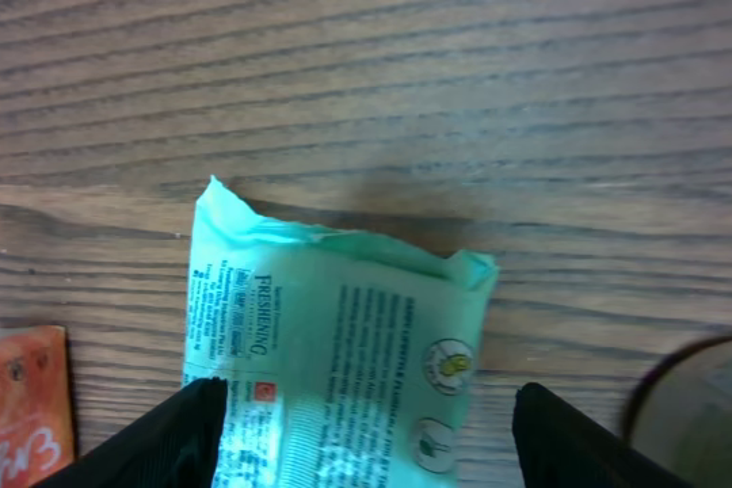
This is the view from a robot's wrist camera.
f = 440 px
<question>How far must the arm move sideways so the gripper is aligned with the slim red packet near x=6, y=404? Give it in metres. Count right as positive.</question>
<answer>-0.092</answer>
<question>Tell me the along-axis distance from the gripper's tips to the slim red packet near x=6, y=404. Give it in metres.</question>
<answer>0.011</answer>
